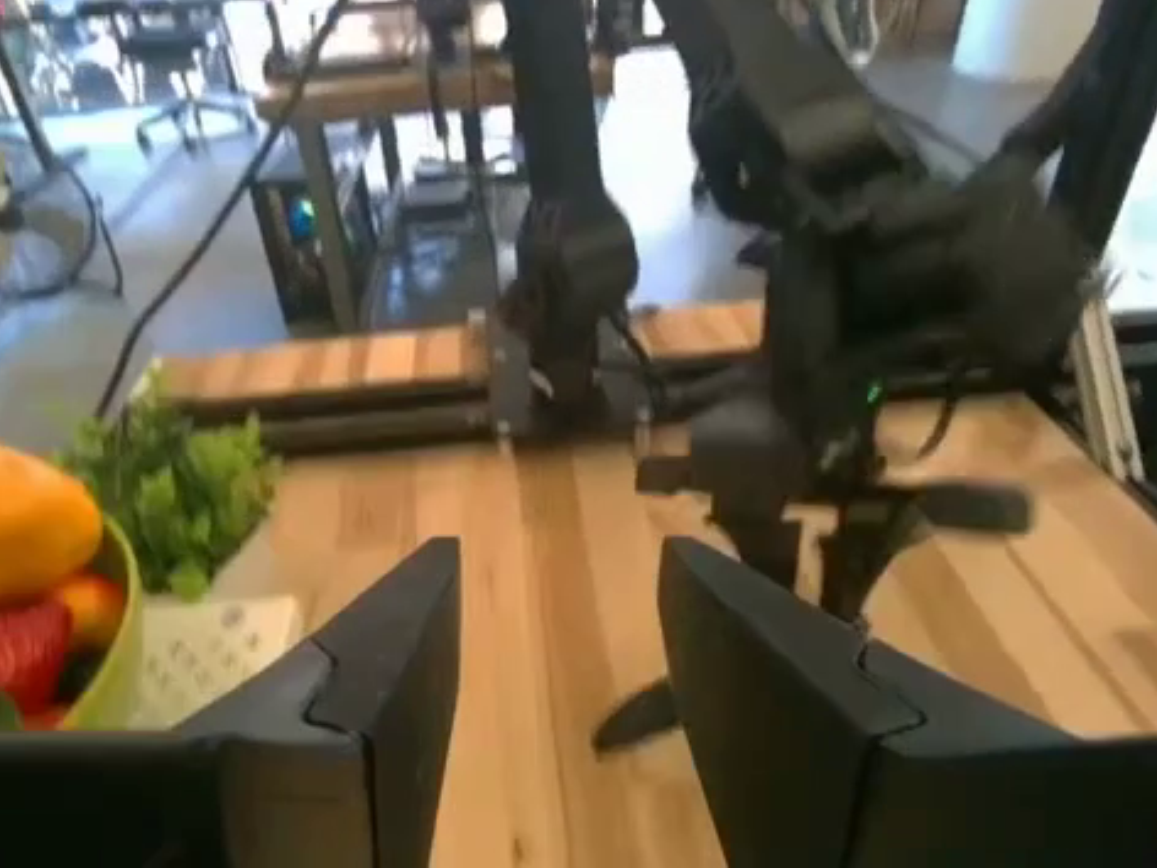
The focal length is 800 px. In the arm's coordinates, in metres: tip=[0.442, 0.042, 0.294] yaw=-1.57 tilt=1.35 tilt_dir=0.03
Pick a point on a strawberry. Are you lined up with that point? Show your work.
Strawberry: pixel (6, 648)
Where the gripper would land if lowered vertically: below the image
Error right in the image ≈ -0.158 m
Error up in the image ≈ 0.069 m
Image right, in the arm's axes = (cos(yaw), sin(yaw)) = (cos(-1.57), sin(-1.57)) = (0.001, -1.000)
Image up, in the arm's axes = (-sin(yaw), cos(yaw)) = (1.000, 0.001)
Move = error right × image right + error up × image up = -0.158 × (0.001, -1.000) + 0.069 × (1.000, 0.001) = (0.069, 0.158) m
New position = tip + move = (0.442, 0.042) + (0.069, 0.158) = (0.511, 0.200) m
Length of the move = √(0.069² + 0.158²) = 0.172 m
Lined up (within 0.02 m)? 0.172 ≥ 0.02, so no
